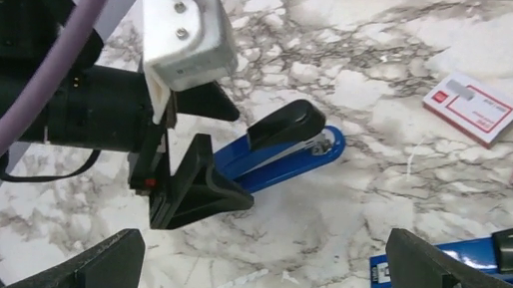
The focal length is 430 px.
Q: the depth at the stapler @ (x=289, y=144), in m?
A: It's roughly 0.36 m from the lens.
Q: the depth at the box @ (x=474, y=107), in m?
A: It's roughly 0.34 m from the lens.
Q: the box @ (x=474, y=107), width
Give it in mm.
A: Around 43 mm, I'd say.
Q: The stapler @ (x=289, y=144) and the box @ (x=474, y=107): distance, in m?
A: Around 0.15 m, point to point.
